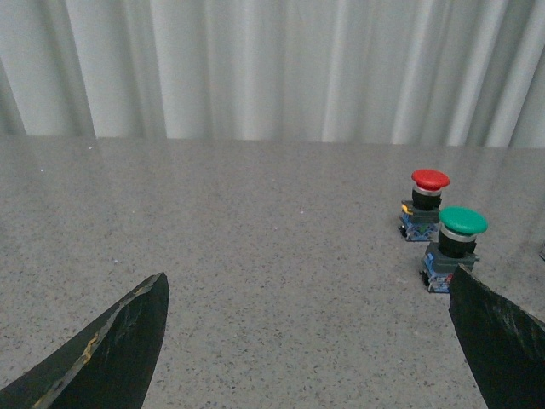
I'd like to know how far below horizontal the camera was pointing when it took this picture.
29 degrees.
